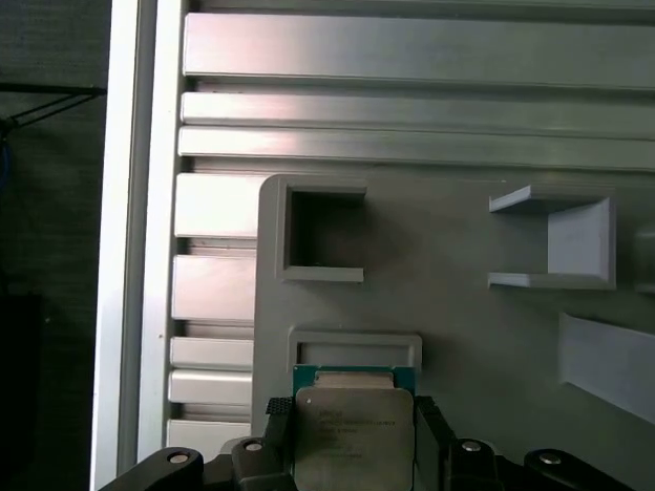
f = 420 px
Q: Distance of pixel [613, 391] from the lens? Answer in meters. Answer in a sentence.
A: Pixel [613, 391] sits 0.160 meters from the camera.
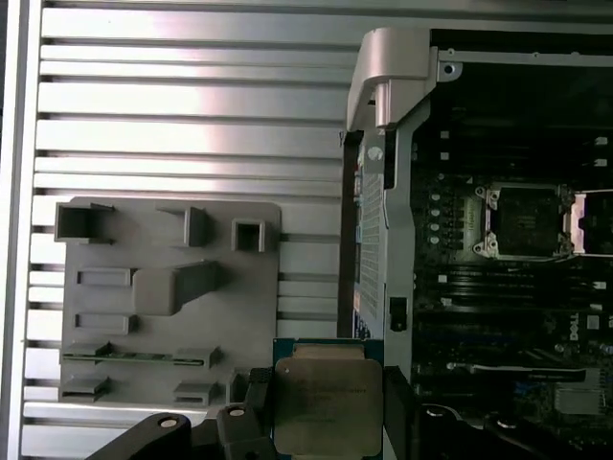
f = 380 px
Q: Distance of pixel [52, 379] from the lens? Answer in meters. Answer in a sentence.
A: Pixel [52, 379] sits 0.391 meters from the camera.
